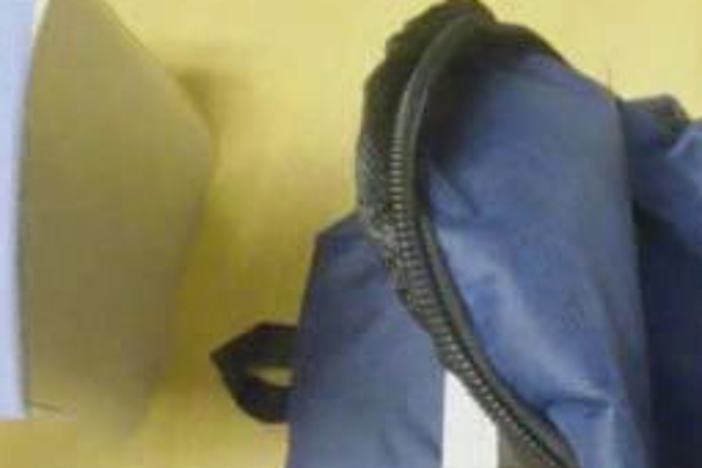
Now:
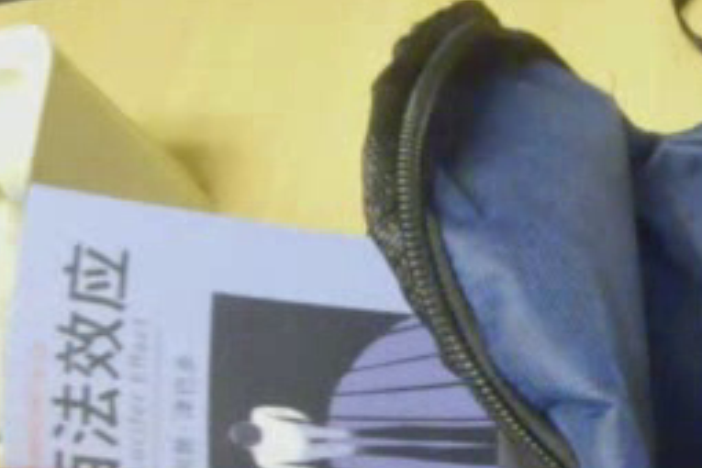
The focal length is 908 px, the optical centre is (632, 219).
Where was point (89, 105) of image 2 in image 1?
[97, 23]
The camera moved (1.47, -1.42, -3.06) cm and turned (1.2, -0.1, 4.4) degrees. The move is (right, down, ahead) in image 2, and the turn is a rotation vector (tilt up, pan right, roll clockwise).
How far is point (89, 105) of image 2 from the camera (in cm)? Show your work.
In image 1: (97, 23)
Lens distortion: too large to triangulate
Estimated depth ~ 44.5 cm
